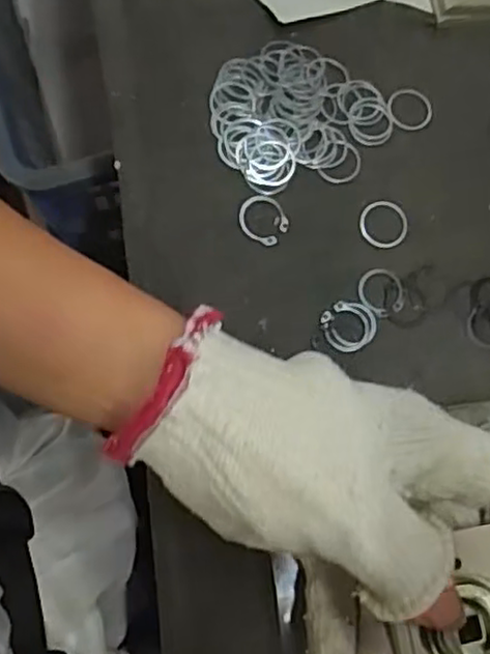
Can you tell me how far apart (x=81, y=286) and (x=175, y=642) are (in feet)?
0.50

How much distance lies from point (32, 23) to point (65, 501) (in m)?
0.58

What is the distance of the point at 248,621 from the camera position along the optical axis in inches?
11.66

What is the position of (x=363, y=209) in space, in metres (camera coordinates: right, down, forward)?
(0.058, -0.057, 0.337)

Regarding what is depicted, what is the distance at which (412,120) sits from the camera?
0.35 meters

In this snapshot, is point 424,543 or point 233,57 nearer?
point 424,543

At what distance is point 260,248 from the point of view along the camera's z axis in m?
0.33

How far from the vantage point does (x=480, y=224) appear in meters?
0.34

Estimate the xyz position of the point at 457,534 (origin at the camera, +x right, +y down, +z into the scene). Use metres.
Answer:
(0.075, 0.073, 0.246)

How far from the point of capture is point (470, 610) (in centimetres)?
24.1

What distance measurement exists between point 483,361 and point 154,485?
16.1 cm

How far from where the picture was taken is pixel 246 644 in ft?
0.96

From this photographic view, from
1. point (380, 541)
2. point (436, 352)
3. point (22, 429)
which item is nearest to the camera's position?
point (380, 541)

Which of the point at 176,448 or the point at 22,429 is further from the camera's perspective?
the point at 22,429

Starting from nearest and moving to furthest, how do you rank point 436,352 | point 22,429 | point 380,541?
point 380,541, point 436,352, point 22,429

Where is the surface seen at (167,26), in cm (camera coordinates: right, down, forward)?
(-3.9, -15.4, 35.5)

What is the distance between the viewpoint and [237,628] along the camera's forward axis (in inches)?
11.64

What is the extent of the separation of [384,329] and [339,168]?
84 mm

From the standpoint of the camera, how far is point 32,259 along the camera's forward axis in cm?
26.4

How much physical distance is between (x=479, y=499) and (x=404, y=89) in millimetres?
215

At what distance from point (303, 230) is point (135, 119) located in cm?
9.9

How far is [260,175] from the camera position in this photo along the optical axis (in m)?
0.34

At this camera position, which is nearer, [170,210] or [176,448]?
[176,448]
